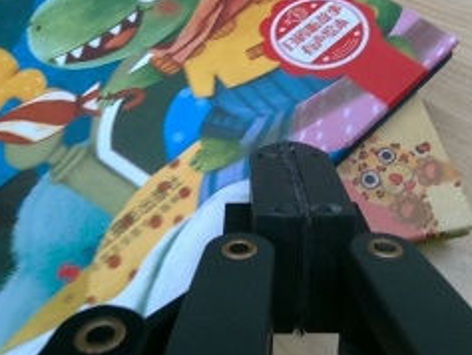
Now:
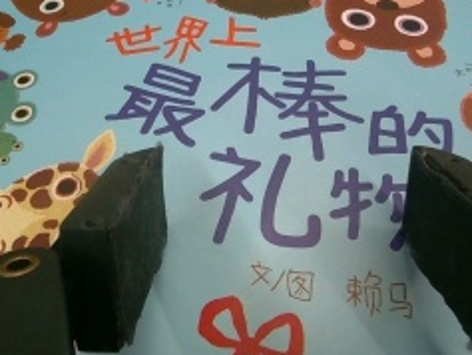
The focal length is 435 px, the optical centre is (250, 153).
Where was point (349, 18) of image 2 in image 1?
out of view
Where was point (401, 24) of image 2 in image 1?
out of view
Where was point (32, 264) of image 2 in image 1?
on the gripper
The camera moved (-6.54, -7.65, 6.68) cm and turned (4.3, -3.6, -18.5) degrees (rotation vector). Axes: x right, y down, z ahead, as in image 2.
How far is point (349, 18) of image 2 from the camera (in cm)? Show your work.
Same point in image 1: out of view, so can't triangulate
Depth ≈ 15.3 cm
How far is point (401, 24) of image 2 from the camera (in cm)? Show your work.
Same point in image 1: out of view, so can't triangulate
Depth ≈ 15.1 cm
